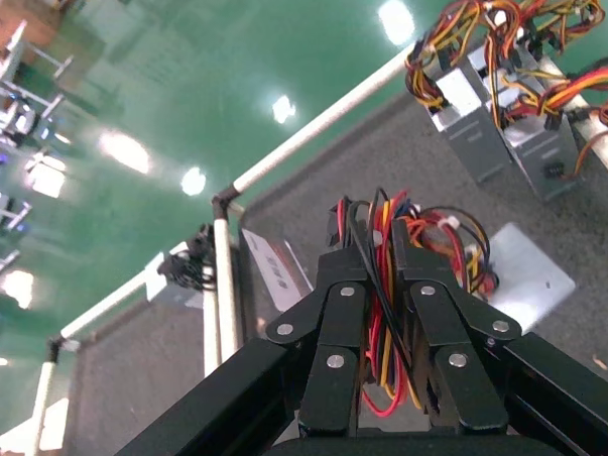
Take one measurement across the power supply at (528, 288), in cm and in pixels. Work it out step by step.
True size: about 11.5 cm
Opposite edges: (491, 253), (550, 310)
Apparent size = sqrt((550 - 491)^2 + (310 - 253)^2) = 82 px
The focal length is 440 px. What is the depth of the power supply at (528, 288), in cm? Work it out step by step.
Depth = focal length * true size / apparent size = 440 * 11.5 / 82 = 61.7 cm
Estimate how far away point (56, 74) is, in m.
3.20
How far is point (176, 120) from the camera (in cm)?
210.8
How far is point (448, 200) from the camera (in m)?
0.73
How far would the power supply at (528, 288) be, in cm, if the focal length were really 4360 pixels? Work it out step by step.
Depth = focal length * true size / apparent size = 4360 * 11.5 / 82 = 611.5 cm
